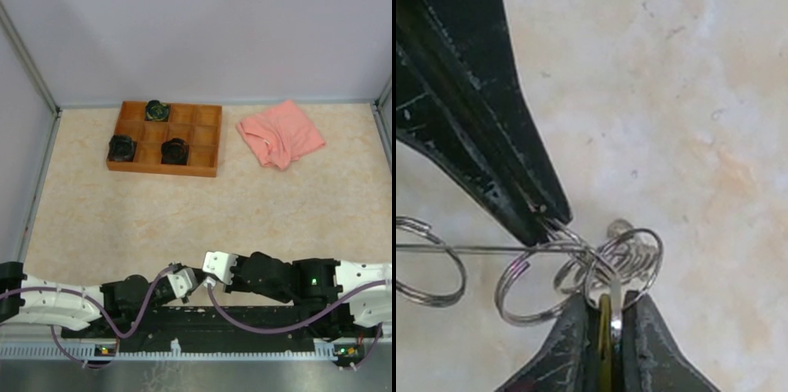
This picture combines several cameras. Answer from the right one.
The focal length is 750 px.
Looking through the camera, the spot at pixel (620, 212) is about 11.7 inches away.
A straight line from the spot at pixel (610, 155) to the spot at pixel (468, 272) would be 2.8 inches long.
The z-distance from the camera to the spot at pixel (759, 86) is 12.7 inches.
